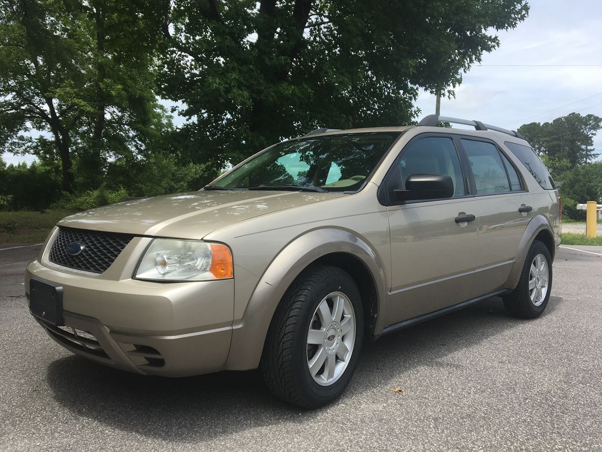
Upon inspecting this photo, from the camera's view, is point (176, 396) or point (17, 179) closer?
point (176, 396)

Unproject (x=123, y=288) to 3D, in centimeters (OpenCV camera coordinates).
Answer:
(-85, 30, 247)

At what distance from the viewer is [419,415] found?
2.84m

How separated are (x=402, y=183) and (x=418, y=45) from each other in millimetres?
8791

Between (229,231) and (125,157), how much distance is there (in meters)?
29.1

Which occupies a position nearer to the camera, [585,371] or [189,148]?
[585,371]

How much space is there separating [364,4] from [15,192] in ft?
87.6

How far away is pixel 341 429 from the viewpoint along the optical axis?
105 inches

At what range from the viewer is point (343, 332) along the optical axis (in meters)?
3.09

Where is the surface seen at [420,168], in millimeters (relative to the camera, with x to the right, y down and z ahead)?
(880, -426, 3832)

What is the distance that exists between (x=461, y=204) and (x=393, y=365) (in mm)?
1326

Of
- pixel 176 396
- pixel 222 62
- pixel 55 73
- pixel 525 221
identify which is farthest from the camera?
pixel 55 73

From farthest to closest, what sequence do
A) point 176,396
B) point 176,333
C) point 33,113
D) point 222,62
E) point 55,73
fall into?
point 33,113 > point 55,73 > point 222,62 > point 176,396 > point 176,333

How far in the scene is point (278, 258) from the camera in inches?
106

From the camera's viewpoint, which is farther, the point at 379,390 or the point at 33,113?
the point at 33,113

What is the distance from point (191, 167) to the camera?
15039mm

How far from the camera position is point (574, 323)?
491 cm

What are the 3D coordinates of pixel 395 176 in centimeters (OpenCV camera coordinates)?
(64, -33, 353)

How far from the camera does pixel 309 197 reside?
320 centimetres

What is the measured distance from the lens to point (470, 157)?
435cm

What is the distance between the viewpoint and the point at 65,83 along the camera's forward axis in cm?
2373

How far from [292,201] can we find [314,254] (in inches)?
15.4

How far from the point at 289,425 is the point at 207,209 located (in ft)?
4.13
